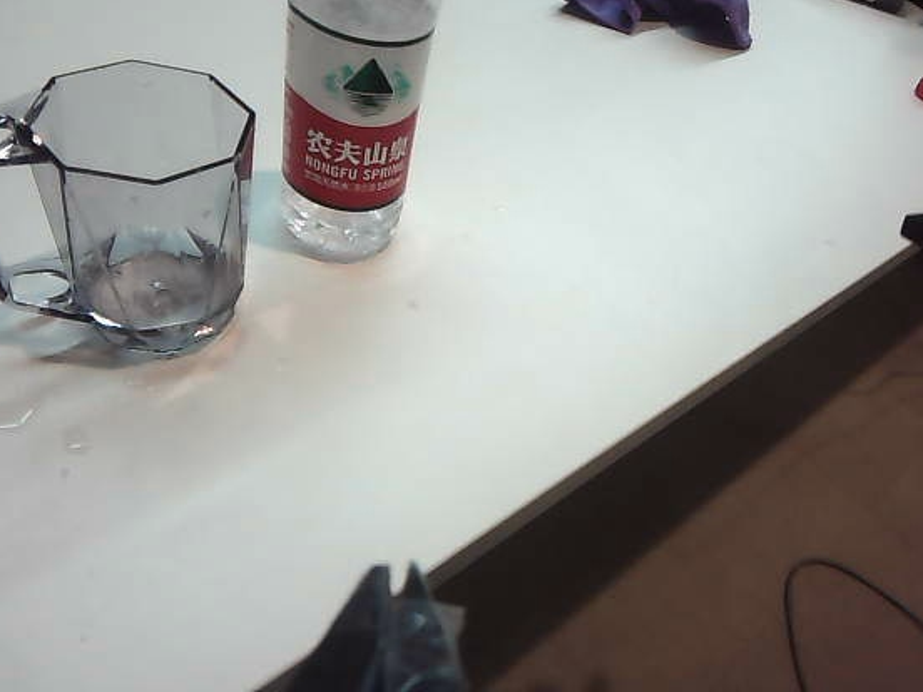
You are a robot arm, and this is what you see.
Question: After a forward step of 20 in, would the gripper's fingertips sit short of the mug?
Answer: No.

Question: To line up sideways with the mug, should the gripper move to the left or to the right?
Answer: Left.

